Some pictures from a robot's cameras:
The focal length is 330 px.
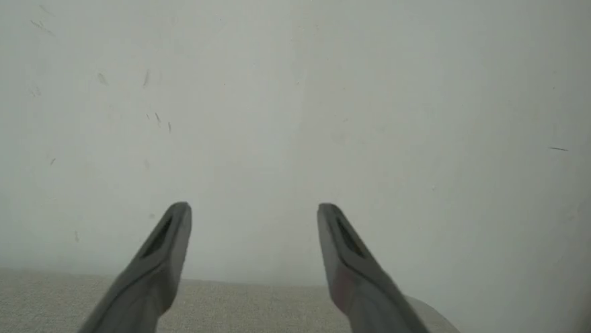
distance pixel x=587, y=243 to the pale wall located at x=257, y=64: 67.8 cm
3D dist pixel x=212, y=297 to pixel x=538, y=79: 57.2 cm
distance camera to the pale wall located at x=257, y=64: 47.1 cm
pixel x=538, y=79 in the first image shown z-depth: 53.4 cm
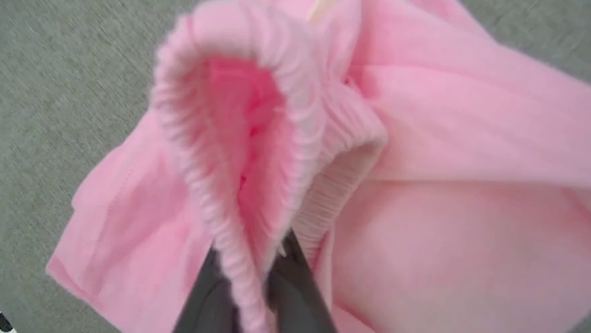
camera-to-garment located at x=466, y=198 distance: 14.6 cm
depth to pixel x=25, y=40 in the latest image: 15.2 cm
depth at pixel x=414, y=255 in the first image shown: 62.4 cm
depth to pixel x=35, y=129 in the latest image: 15.1 cm
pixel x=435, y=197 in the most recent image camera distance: 14.7 cm
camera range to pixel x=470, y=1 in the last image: 15.4 cm
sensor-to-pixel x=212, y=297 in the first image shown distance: 41.9 cm
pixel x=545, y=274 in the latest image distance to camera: 14.6 cm
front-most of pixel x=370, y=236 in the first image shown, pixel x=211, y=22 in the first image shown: Pixel x=211, y=22 in the first image shown
